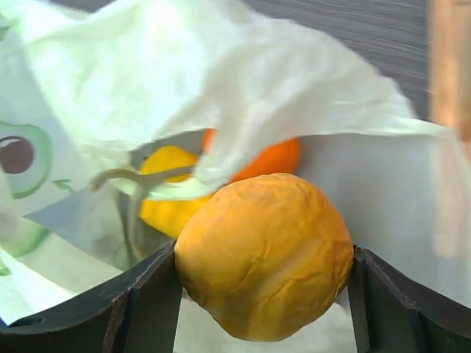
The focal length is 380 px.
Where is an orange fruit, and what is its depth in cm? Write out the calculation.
Position in the image: (266, 251)
Edges: (209, 312), (325, 196)
Size in pixels = sqrt((325 - 209)^2 + (312 - 196)^2) = 164 px
True size ≈ 5.4 cm
Distance from the camera = focal length * true size / size in pixels = 380 * 5.4 / 164 = 12.5 cm
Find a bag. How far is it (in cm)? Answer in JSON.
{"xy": [126, 78], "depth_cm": 17.4}
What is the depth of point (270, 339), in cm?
12.6
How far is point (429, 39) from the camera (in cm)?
33.2
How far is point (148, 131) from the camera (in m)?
0.178
